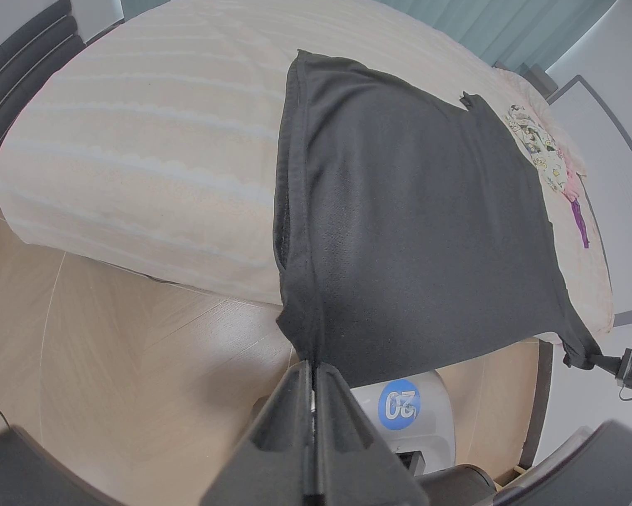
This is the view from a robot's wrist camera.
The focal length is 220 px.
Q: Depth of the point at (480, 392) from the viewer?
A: The depth of the point at (480, 392) is 0.651 meters.
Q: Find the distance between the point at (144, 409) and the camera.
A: Looking through the camera, the point at (144, 409) is about 0.393 meters away.
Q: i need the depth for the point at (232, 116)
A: The depth of the point at (232, 116) is 0.216 meters.
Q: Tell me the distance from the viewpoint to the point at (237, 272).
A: Relative to the camera, the point at (237, 272) sits at a depth of 0.242 meters.
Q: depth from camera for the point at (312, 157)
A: The range from the camera to the point at (312, 157) is 0.211 meters.
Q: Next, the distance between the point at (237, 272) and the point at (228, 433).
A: In the real scene, the point at (237, 272) and the point at (228, 433) are separated by 0.514 meters, point to point.
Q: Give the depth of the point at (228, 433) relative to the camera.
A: Looking through the camera, the point at (228, 433) is about 0.441 meters away.
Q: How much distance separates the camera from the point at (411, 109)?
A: The distance from the camera to the point at (411, 109) comes out to 0.304 meters.
